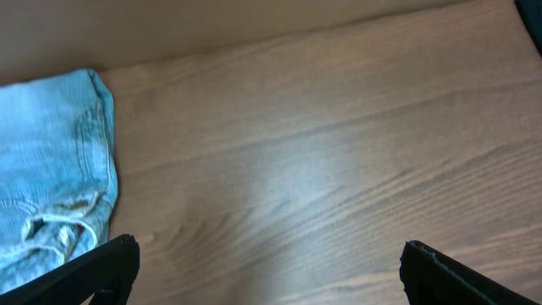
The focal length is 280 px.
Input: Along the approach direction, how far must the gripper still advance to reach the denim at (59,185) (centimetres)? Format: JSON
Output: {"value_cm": 21.5}
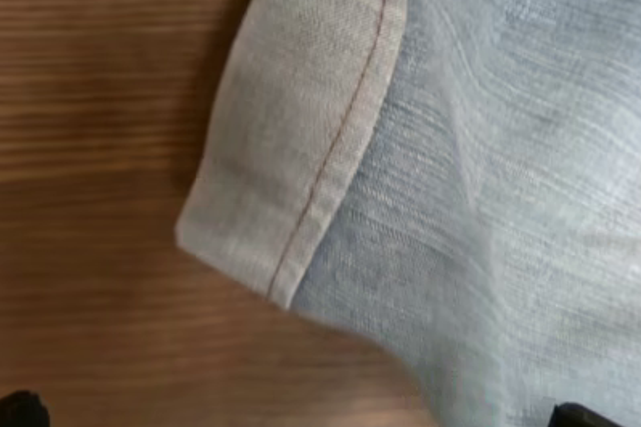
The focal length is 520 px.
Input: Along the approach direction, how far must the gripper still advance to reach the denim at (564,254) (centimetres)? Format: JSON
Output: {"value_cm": 8.2}
